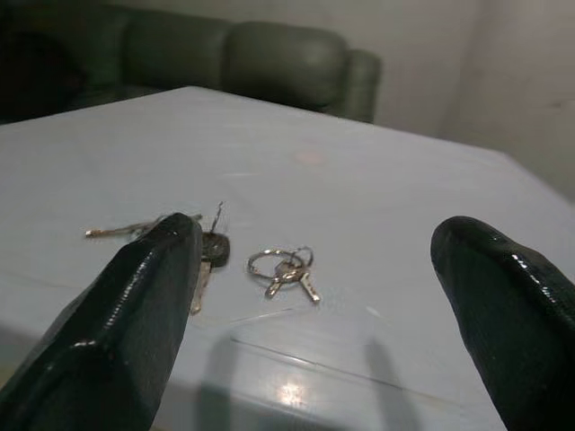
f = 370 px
Relative to the camera, the spot at [162, 279] sits at a depth of 7.2 cm.
In this photo, of the spot at [190, 290] and the spot at [393, 144], the one closer to the camera is the spot at [190, 290].
The camera sees the spot at [409, 218] at a depth of 39.2 cm.
Comparing how far the spot at [201, 403] and the spot at [328, 216] are from the camera, the farther is the spot at [328, 216].
Seen from the camera, the spot at [47, 203] lies at a depth of 31.0 cm.
The distance from the spot at [409, 218] to the spot at [162, 279] is 35.6 cm.
